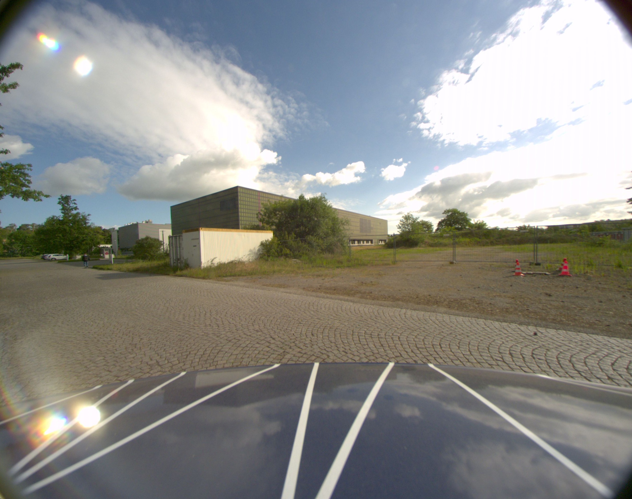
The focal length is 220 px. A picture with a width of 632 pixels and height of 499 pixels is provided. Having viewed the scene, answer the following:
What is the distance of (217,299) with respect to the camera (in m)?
7.19

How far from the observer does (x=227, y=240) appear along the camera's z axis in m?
15.2

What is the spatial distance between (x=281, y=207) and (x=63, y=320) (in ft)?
65.5

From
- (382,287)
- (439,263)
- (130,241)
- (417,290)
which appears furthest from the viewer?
(130,241)

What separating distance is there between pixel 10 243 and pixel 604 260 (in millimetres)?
52864

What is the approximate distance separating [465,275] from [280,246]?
1415cm

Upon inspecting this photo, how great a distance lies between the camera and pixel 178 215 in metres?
43.8

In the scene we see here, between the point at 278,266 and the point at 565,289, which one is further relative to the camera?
the point at 278,266

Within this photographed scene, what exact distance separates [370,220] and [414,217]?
23115 mm

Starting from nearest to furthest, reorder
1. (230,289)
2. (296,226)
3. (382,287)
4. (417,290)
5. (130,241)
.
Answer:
1. (417,290)
2. (382,287)
3. (230,289)
4. (296,226)
5. (130,241)

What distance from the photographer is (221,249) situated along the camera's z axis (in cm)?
1488

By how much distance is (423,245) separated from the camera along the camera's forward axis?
4844 centimetres

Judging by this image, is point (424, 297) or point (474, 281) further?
point (474, 281)

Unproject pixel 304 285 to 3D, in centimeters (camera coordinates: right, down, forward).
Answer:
(-52, 135, 900)

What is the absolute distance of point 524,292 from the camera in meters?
6.53

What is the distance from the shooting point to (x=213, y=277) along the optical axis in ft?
37.3

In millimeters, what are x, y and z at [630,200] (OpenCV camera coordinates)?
(83083, -13662, 58847)

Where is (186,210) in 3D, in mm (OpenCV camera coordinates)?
(-24512, -7856, 41650)

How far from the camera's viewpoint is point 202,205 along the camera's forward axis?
125 feet

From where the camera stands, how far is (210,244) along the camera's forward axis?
1429 centimetres

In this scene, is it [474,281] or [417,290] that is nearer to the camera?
[417,290]

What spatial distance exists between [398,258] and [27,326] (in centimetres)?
1918

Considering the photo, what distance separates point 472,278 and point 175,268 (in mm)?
16407
